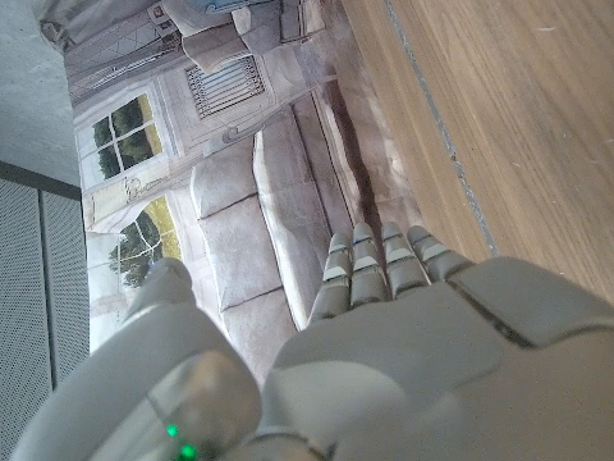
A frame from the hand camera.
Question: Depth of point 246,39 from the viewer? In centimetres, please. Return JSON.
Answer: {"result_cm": 79.7}

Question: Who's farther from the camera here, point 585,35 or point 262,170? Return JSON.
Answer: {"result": "point 262,170"}

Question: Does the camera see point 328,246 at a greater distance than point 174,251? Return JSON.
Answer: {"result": false}

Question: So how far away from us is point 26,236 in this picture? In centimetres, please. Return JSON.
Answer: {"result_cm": 141.5}

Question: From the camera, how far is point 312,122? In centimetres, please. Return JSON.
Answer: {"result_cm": 63.4}

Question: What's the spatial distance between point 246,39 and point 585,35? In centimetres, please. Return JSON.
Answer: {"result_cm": 82.4}

